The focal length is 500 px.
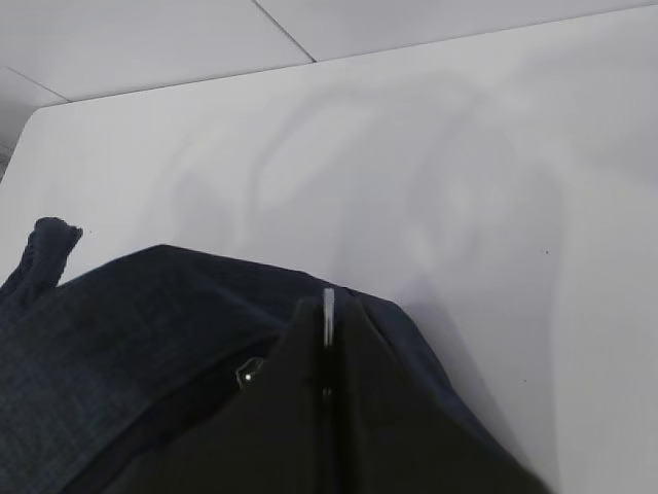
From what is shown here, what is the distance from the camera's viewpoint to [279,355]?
91 millimetres

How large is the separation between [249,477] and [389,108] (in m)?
0.319

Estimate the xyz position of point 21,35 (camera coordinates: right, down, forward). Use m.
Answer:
(-0.307, -0.191, 0.502)

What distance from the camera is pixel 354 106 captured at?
37.1 centimetres

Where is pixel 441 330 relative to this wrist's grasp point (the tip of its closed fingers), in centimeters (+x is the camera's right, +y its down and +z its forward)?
(6.2, 3.1, 15.8)

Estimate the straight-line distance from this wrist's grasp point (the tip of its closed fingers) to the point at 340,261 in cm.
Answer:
21.2

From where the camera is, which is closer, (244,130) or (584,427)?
(584,427)

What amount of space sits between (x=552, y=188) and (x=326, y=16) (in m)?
0.195

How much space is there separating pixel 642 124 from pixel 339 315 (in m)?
0.227

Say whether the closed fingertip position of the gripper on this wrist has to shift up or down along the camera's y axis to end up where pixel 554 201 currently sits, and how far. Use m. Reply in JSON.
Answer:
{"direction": "up", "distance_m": 0.040}

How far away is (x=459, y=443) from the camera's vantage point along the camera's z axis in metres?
0.066

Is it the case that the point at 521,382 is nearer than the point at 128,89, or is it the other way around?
the point at 521,382

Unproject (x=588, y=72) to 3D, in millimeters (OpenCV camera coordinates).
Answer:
(142, -86, 281)

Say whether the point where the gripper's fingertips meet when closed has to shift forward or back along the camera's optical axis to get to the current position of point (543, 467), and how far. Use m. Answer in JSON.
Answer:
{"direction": "forward", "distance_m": 0.111}

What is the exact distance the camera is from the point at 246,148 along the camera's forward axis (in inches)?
16.74

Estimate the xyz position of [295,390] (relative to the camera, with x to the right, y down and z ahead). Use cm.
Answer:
(-0.6, 2.6, 8.0)

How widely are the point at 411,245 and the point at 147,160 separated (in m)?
0.316

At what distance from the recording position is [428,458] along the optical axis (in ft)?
0.204

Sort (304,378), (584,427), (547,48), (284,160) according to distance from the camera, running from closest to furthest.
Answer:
1. (304,378)
2. (584,427)
3. (547,48)
4. (284,160)

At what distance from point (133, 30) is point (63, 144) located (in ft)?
0.831

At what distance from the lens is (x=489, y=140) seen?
11.84 inches

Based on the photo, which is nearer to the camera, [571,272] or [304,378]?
[304,378]

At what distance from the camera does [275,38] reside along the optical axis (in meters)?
0.398

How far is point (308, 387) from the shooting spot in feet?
0.265

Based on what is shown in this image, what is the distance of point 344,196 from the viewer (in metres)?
0.349

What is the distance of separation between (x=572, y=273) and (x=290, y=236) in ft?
0.617

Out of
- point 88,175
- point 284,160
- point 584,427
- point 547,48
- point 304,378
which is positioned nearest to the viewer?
point 304,378
